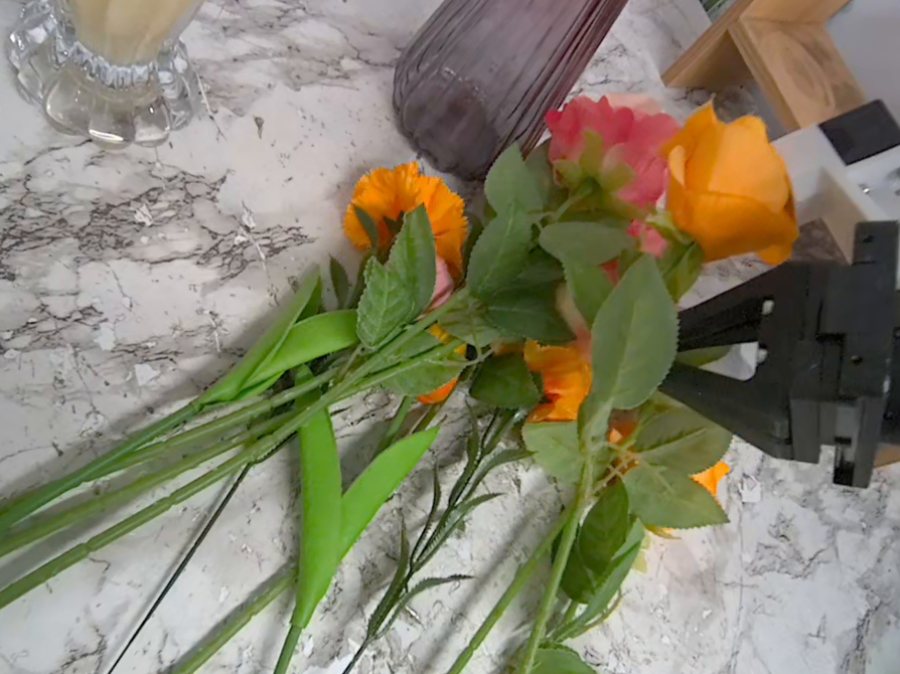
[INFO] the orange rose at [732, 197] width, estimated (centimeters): 4.6
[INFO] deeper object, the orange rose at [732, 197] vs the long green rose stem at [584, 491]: long green rose stem
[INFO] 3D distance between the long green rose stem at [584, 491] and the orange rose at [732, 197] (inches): 5.5
